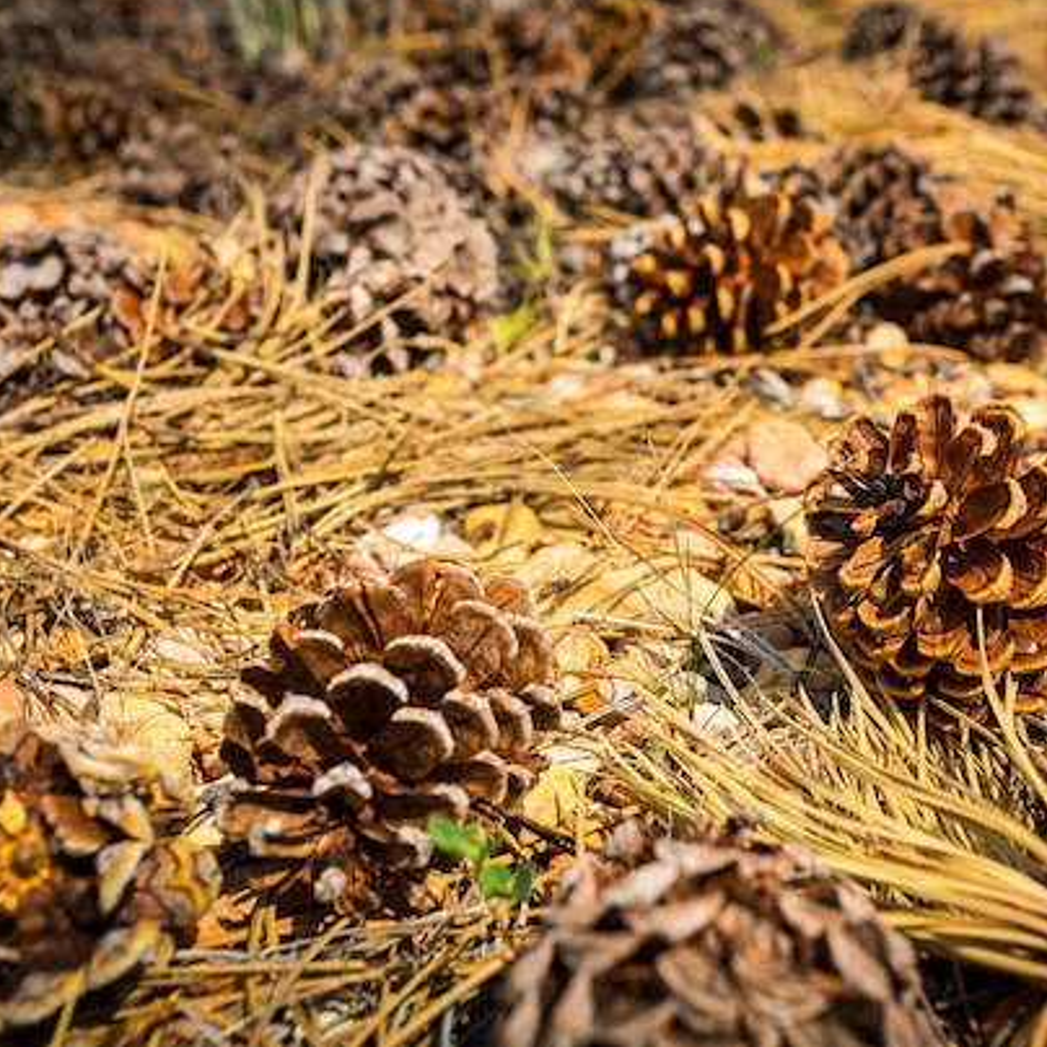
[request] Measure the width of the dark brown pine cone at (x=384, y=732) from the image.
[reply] 73mm.
